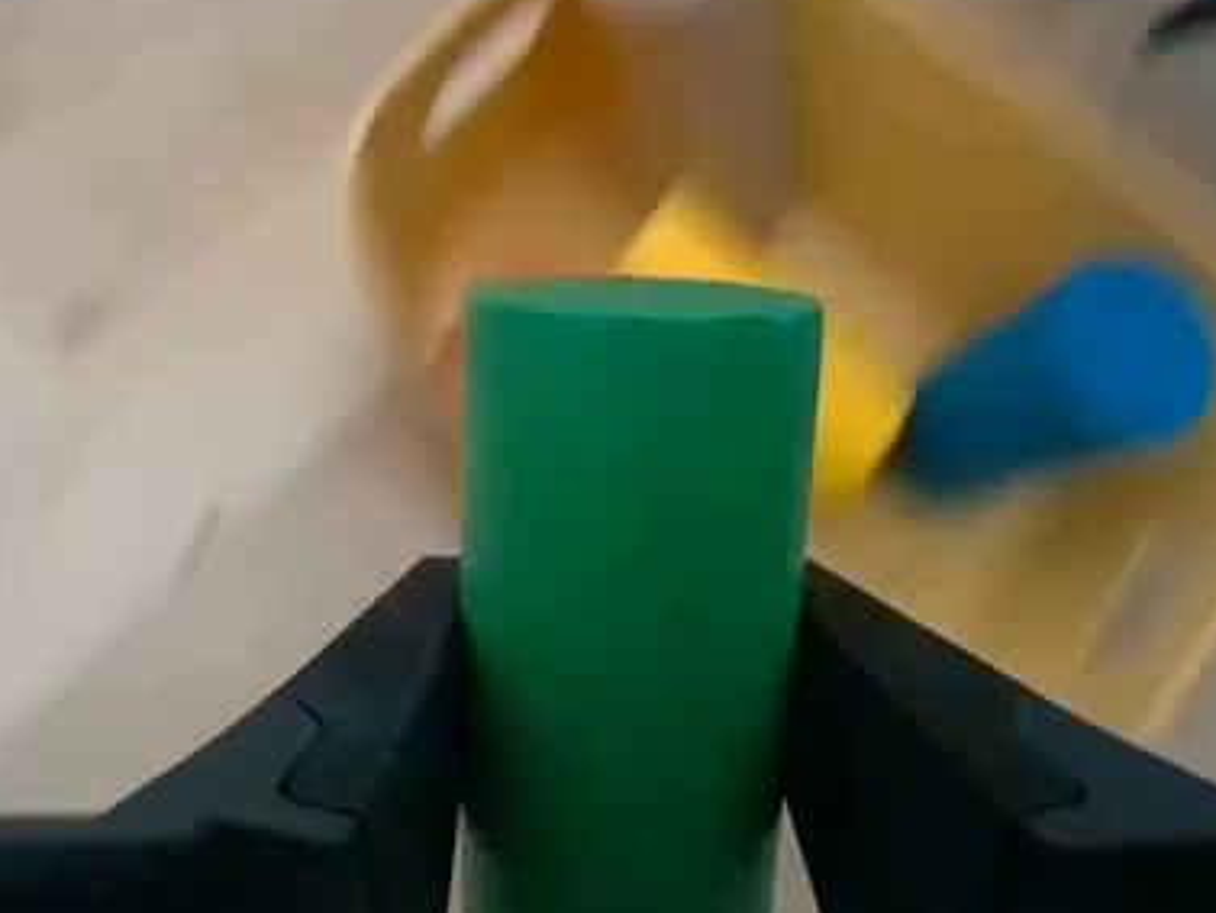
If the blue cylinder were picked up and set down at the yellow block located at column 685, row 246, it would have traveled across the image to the left.
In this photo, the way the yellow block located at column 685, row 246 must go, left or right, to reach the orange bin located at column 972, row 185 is right.
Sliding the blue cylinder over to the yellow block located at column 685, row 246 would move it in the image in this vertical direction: up.
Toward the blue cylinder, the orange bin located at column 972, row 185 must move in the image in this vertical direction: down.
